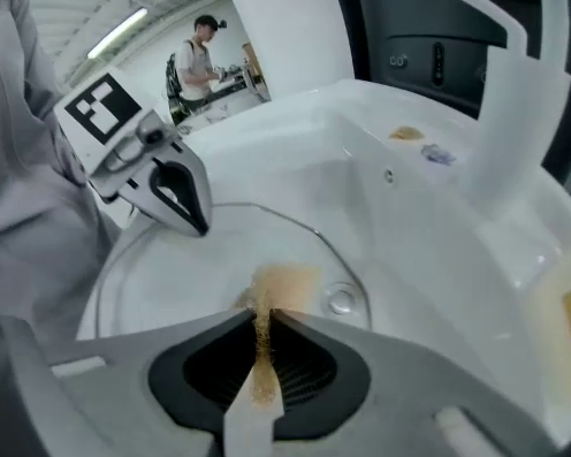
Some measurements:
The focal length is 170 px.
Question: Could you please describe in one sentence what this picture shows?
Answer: A gripper with black ribbed fingers reaches over a white basin with a round drain, while another gripper bearing a black-and-white marker is at the upper left and a person with a backpack stands in the background.

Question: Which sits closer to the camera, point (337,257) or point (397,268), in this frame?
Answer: Looks like point (397,268).

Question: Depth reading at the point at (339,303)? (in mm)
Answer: 242mm, roughly.

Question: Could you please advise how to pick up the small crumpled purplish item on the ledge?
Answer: Pinch it gently from above.

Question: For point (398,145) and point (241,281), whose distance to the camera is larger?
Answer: Point (241,281), I'd say.

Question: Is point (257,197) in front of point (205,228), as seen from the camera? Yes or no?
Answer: no

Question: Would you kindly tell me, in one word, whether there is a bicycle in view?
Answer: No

